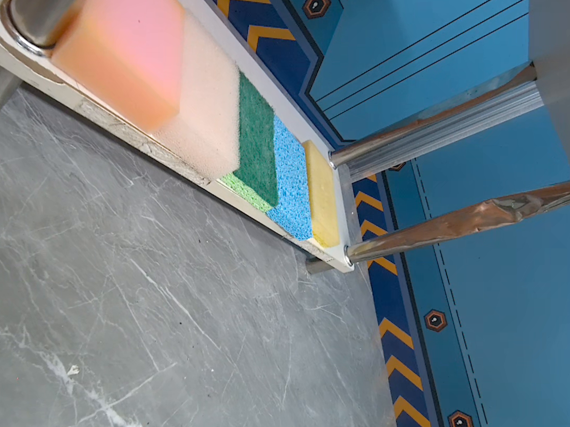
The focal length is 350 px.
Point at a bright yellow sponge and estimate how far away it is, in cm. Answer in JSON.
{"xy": [322, 189], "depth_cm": 44.5}
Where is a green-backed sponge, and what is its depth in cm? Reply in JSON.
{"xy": [252, 180], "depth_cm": 31.0}
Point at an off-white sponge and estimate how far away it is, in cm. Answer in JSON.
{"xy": [200, 132], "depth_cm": 25.3}
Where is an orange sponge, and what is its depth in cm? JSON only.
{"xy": [119, 47], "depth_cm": 20.0}
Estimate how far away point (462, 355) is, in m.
0.745
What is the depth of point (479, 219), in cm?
43.6
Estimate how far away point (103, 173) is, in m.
0.288
